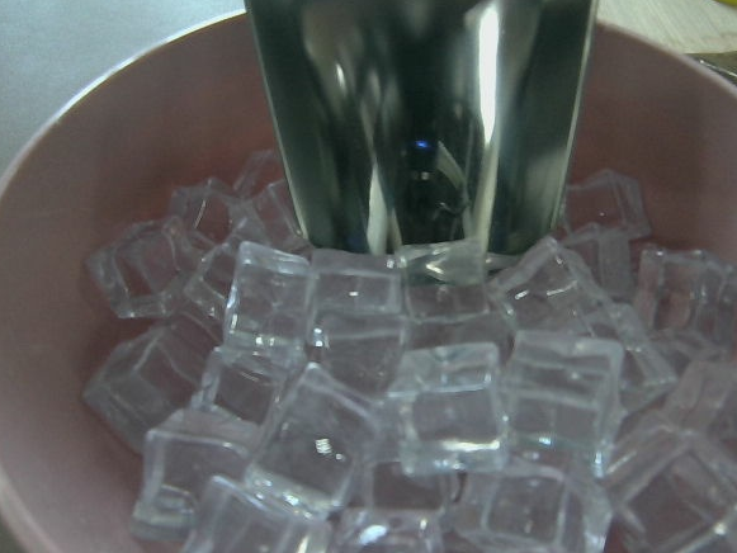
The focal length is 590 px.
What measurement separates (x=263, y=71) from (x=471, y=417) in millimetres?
102

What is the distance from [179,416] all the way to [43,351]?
3.5 centimetres

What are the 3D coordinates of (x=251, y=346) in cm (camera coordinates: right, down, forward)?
(-3.1, 1.9, 15.6)

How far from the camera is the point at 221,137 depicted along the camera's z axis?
0.649 feet

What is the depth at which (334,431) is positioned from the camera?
12.9 centimetres

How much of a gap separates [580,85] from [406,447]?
0.349 ft

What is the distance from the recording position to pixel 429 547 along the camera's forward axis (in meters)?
0.113

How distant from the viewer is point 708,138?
0.168 meters

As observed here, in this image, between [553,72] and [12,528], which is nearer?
[12,528]

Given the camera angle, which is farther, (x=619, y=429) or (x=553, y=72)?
(x=553, y=72)

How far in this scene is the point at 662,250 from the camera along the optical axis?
172 millimetres

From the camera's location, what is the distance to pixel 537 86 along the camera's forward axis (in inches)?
6.37

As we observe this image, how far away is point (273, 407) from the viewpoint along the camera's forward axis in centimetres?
14.3

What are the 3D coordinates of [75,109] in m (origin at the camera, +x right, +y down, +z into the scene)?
(-0.078, -0.045, 0.159)

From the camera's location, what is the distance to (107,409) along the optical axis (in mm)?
147

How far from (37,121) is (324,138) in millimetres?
224

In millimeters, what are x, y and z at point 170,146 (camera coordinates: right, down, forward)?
(-62, -41, 187)

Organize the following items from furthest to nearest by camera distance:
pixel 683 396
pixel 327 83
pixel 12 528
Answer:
pixel 327 83
pixel 683 396
pixel 12 528

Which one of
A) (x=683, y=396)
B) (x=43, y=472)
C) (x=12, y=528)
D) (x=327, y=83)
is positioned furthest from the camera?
(x=327, y=83)

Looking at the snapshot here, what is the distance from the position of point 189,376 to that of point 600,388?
4.01 inches

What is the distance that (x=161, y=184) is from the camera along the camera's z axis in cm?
18.7

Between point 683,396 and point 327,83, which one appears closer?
point 683,396

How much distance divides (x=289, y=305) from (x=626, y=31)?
131mm
